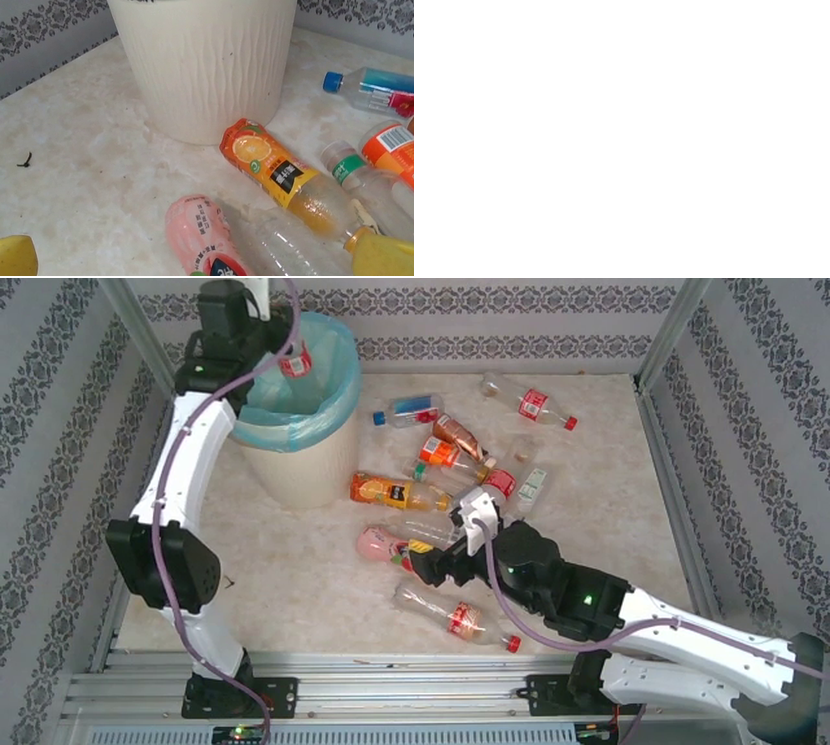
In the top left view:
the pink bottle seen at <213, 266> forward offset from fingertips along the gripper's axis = 143 millimeters
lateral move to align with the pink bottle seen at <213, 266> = right: 19 millimeters
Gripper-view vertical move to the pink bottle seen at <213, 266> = down
